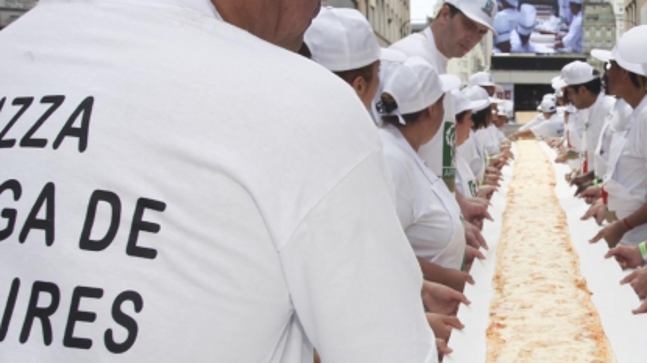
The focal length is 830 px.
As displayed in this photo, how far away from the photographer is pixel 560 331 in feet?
9.34

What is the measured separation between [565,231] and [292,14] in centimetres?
444

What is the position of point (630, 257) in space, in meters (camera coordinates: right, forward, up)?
(1.44, 3.84, -0.36)

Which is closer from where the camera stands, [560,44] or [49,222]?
[49,222]

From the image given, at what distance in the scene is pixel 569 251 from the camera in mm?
4500

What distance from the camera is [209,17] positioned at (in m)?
1.02

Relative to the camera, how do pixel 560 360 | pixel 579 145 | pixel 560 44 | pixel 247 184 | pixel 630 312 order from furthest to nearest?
pixel 560 44 → pixel 579 145 → pixel 630 312 → pixel 560 360 → pixel 247 184

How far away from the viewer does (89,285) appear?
91 centimetres

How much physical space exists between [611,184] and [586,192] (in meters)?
1.68

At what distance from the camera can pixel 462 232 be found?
357cm

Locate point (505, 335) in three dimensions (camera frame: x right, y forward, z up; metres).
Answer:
(0.63, 2.82, -0.53)

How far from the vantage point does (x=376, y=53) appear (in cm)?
319

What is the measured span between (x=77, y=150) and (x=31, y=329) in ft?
0.66

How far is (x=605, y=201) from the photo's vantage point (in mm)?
5326

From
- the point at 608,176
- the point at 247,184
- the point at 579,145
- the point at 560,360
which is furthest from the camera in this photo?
the point at 579,145

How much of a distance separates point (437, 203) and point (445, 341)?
39.6 inches

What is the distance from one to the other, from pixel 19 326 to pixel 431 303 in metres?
2.17

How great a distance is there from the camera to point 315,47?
3.17 meters

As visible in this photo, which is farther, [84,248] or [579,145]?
[579,145]

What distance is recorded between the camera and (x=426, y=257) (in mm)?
3458

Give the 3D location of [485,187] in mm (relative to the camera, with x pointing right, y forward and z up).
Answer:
(1440, 7310, -55)

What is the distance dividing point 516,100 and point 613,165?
176 feet

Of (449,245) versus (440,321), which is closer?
(440,321)
